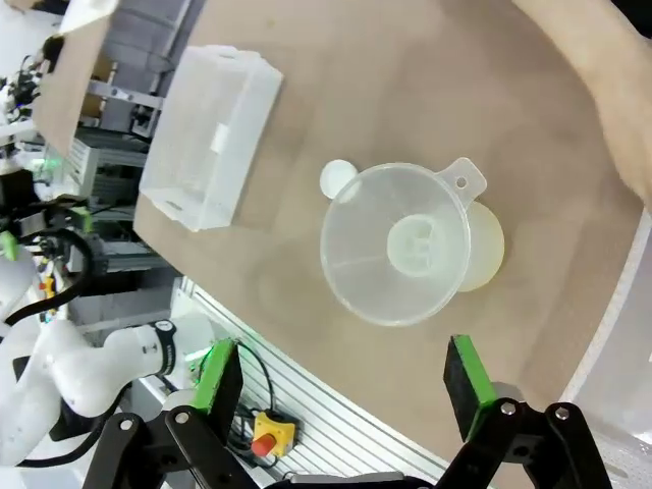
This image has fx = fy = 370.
From the camera, how far is the spot at <130, 435> (cm)? Reply in plain English.
It's roughly 8 centimetres from the lens.
What is the depth value of the spot at <53, 94> (cm)? Reply in plain English.
137 centimetres or so.
For this image, determine the depth of the spot at <572, 136>. I need it in cm. Reply in plain English.
It's 33 centimetres away.
Which one is deeper in the image, the spot at <506, 396> or the spot at <50, 274>? Reply in plain English.
The more distant is the spot at <50, 274>.
Which is closest to the camera between the spot at <34, 96> and the spot at <64, 265>? Reply in plain English.
That would be the spot at <34, 96>.
